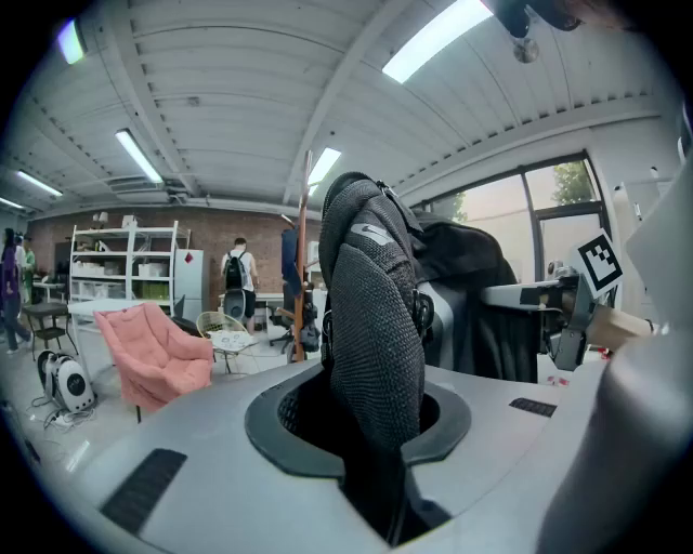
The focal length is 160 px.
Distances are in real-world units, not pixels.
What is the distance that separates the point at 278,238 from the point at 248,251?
722 millimetres

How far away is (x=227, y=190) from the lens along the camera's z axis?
2.731 meters

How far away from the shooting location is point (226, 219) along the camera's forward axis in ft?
9.505

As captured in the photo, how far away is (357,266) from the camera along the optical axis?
0.070 m

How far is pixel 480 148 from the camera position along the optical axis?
4.905 ft

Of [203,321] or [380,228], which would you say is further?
[203,321]

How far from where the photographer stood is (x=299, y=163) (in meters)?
2.047

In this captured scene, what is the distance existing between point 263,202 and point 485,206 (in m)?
4.018

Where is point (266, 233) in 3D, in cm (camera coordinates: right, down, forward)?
(-185.2, -96.8, 333.7)

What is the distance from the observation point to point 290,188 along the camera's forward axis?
2724 millimetres

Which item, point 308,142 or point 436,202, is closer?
point 308,142

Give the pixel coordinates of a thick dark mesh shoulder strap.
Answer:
[373,315]

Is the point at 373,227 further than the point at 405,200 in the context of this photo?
No

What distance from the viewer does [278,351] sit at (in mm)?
2180

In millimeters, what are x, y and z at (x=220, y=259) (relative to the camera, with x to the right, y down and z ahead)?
(-2676, -362, 2843)

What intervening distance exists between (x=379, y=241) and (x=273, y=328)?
325.5 cm

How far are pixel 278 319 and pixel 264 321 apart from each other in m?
1.127

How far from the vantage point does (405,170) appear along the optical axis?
2.415 metres
